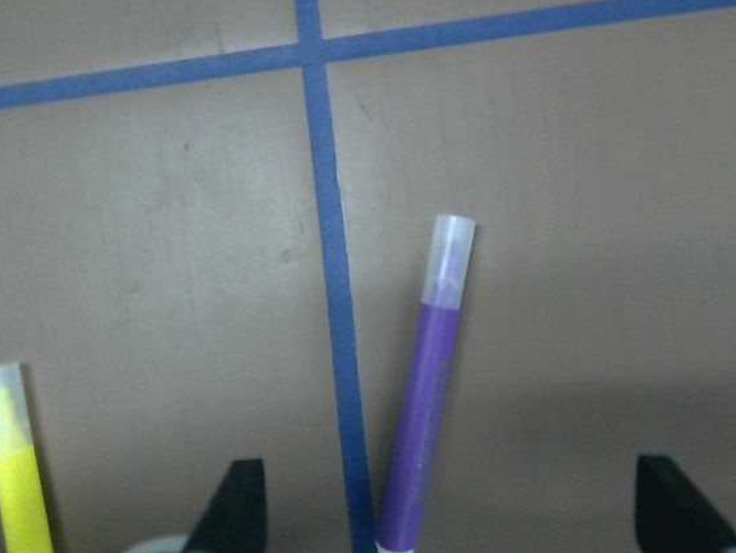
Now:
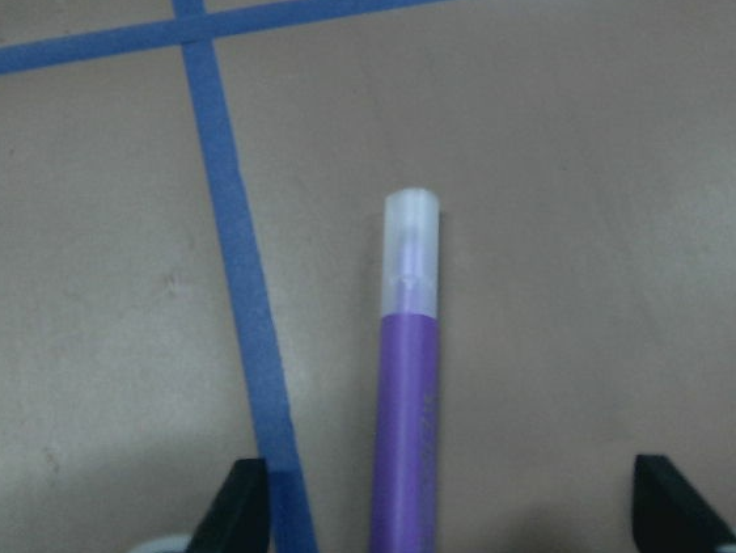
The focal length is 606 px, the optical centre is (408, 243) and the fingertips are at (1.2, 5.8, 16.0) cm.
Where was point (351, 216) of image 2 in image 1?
[413, 220]
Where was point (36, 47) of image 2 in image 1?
[200, 62]
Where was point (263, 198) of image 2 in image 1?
[352, 199]
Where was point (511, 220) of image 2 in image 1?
[529, 238]
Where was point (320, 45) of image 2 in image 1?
[406, 73]
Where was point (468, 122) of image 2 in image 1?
[512, 151]
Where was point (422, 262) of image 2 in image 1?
[454, 269]
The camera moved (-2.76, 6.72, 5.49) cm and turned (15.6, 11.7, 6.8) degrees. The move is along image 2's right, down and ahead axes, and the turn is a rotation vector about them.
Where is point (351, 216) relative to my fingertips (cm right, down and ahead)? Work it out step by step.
Same point in image 1: (413, 220)
Lens distortion: small
With the camera's turn undone = (413, 220) rotated by (-15.6, -11.7, -6.8) degrees = (293, 396)
Shift in y = 396 - 216 = 180 px
Pixels from centre = 396 - 243 = 153 px
Depth = (focal length * move down - pixels from centre * move ahead) / shift = (606 * 6.72 - 153 * 5.49) / 180 = (4072.32 - 839.97) / 180 = 3232.35 / 180 = 18.0 cm
Right of the camera = (x - centre x) * depth / focal length = (351 - 408) * 18.0 / 606 = -1.7 cm
Down from the camera = (y - centre y) * depth / focal length = (216 - 243) * 18.0 / 606 = -0.8 cm
Offset = (right, down, depth) - fingertips = (-1.7, -0.8, 18.0) - (1.2, 5.8, 16.0) = (-2.9, -6.6, 2.0) cm
Is that point where the fingertips would close? no
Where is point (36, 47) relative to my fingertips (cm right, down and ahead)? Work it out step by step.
Same point in image 1: (200, 62)
Lens distortion: small
With the camera's turn undone = (200, 62) rotated by (-15.6, -11.7, -6.8) degrees = (48, 258)
Shift in y = 258 - 47 = 211 px
Pixels from centre = 258 - 243 = 15 px
Depth = (focal length * move down - pixels from centre * move ahead) / shift = (606 * 6.72 - 15 * 5.49) / 211 = (4072.32 - 82.35) / 211 = 3989.97 / 211 = 18.9 cm
Right of the camera = (x - centre x) * depth / focal length = (36 - 408) * 18.9 / 606 = -11.6 cm
Down from the camera = (y - centre y) * depth / focal length = (47 - 243) * 18.9 / 606 = -6.1 cm
Offset = (right, down, depth) - fingertips = (-11.6, -6.1, 18.9) - (1.2, 5.8, 16.0) = (-12.8, -11.9, 2.9) cm
Is that point where the fingertips would close? no
